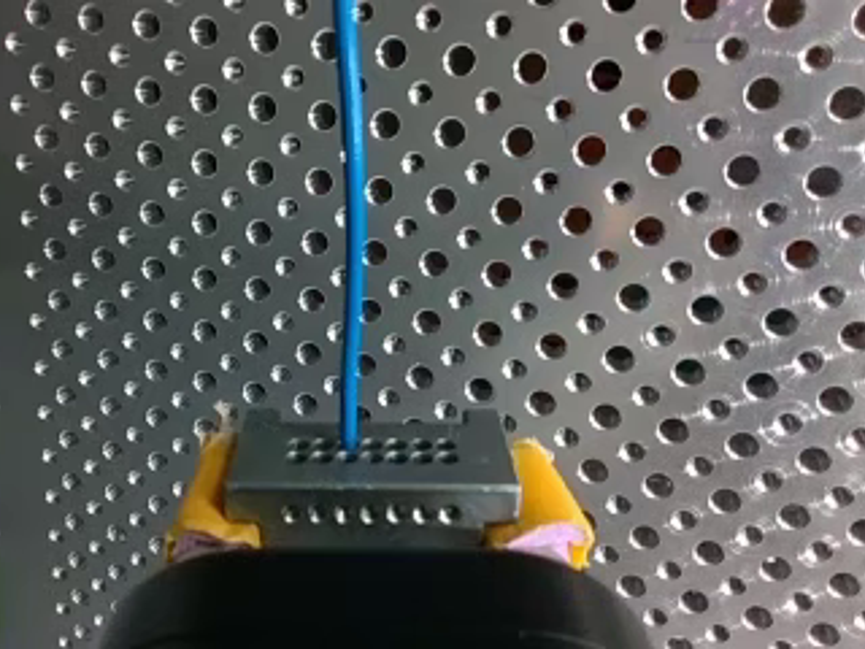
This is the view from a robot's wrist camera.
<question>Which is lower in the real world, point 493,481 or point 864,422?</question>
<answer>point 864,422</answer>
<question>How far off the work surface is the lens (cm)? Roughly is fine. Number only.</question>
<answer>24</answer>
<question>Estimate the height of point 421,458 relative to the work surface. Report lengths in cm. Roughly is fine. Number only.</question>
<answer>14</answer>
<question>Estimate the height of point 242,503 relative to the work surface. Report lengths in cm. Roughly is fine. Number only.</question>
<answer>16</answer>
